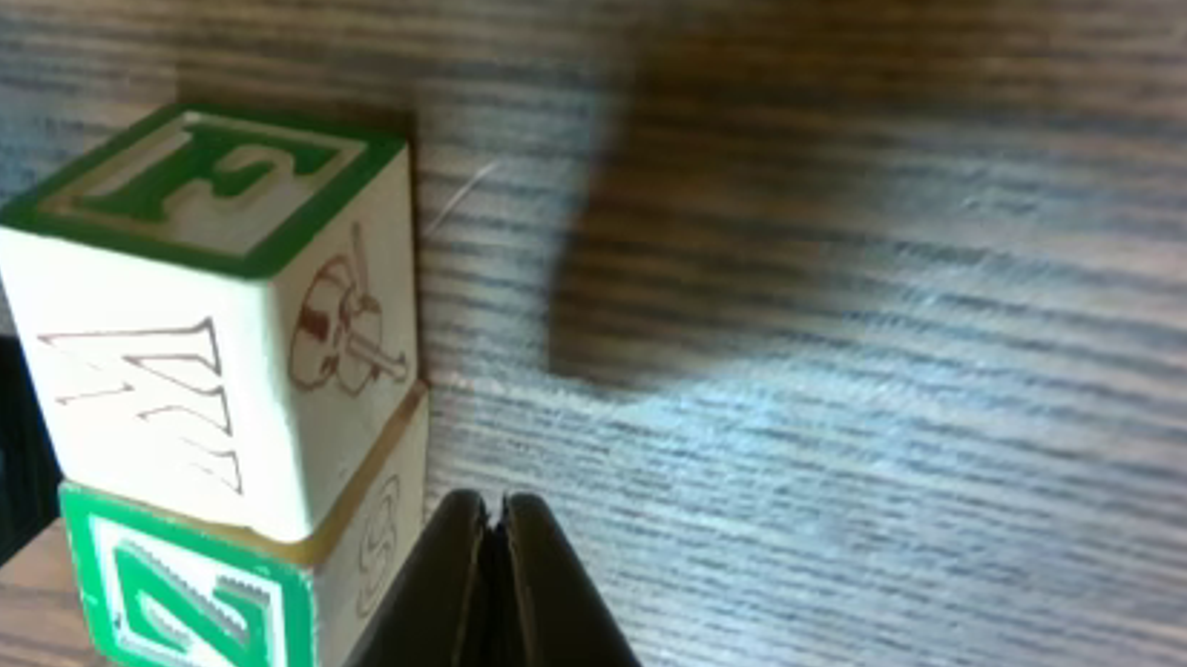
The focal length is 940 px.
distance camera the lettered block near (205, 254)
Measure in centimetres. approximately 7.7 centimetres
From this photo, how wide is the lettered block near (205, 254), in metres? approximately 0.039 metres
